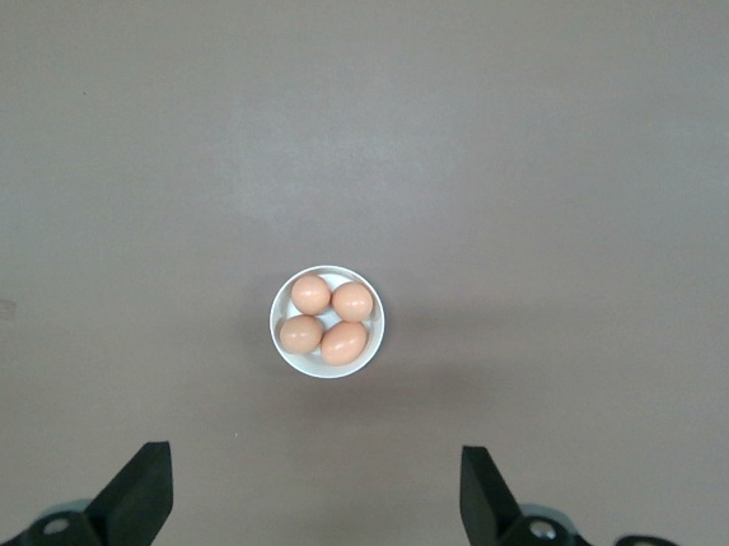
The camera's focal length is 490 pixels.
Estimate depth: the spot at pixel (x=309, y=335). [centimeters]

Around 51.0 centimeters.

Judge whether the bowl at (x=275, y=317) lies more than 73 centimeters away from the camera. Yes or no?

No

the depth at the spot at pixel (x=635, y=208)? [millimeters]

Roughly 556 millimeters.

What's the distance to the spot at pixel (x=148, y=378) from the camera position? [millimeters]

560 millimeters from the camera.

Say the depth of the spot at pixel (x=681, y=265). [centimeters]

Somewhere near 56.3 centimeters.

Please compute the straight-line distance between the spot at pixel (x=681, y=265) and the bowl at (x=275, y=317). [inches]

roughly 18.1 inches

